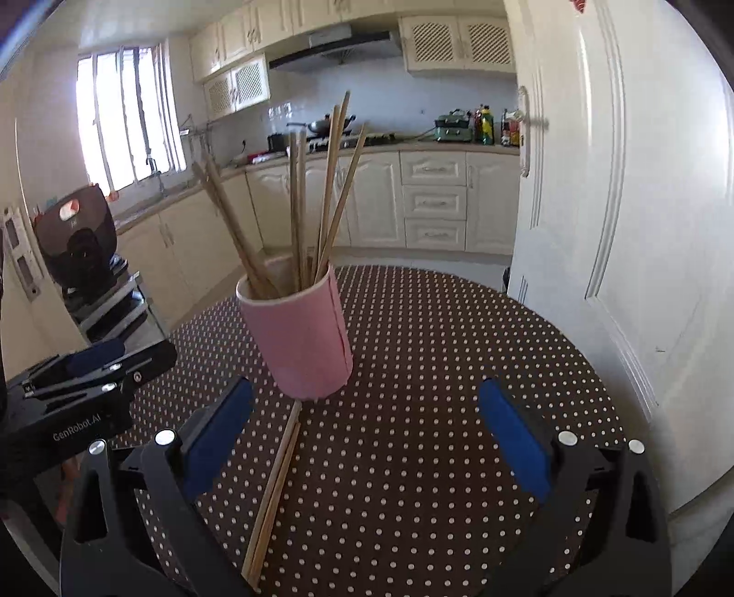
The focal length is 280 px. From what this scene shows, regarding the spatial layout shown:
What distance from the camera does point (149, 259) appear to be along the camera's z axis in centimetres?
116.4

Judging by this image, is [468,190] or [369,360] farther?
[468,190]

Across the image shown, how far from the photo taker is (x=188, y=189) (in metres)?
1.36

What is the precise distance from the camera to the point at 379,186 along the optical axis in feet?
5.33

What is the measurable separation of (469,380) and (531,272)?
1.652 ft

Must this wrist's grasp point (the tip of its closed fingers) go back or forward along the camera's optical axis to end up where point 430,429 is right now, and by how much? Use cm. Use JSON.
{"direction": "forward", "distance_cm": 5.8}

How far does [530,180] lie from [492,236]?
3.636ft

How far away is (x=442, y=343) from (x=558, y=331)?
0.425 feet

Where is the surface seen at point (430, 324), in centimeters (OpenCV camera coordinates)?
(6.6, 2.7, 28.2)

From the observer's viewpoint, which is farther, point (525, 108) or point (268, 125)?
point (268, 125)

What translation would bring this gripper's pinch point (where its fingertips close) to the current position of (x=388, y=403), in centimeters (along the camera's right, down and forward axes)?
(1.7, 4.5, 8.1)

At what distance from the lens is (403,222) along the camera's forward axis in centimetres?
171.7

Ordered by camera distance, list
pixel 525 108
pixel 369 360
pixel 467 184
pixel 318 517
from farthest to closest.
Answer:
1. pixel 467 184
2. pixel 525 108
3. pixel 369 360
4. pixel 318 517

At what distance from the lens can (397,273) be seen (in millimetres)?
375

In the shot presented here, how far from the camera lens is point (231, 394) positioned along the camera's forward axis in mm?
88

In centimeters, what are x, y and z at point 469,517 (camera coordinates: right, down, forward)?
(6.4, 13.5, 12.7)

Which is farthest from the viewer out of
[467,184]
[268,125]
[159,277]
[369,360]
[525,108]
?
[268,125]

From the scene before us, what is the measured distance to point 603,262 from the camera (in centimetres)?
29.1

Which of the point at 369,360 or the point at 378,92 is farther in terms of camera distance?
the point at 378,92

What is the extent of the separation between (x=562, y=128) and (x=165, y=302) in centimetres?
179.0

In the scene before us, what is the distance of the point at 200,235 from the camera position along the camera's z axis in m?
1.51

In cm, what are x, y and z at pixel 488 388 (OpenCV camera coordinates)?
(4.7, 3.4, 9.6)

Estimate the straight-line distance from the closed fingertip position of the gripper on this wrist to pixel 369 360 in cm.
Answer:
12.5

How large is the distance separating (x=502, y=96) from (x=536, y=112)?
4.877 ft

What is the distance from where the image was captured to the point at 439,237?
170.1 centimetres

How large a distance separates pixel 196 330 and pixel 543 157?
690mm

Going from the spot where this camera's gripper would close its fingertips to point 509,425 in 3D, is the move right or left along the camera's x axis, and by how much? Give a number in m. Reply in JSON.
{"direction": "right", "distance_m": 0.046}
